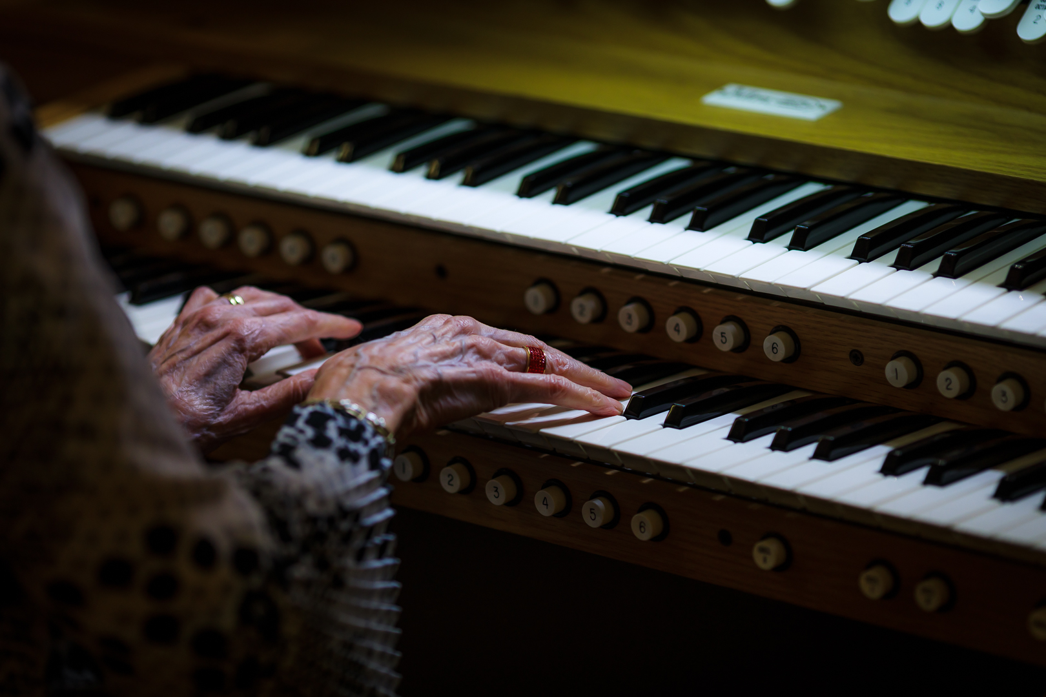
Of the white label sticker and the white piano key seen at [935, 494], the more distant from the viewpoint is the white label sticker.
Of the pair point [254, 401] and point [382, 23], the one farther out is point [382, 23].
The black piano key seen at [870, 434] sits 941 mm from the camera.
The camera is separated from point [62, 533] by 721 mm.
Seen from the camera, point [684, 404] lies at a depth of 967 mm.
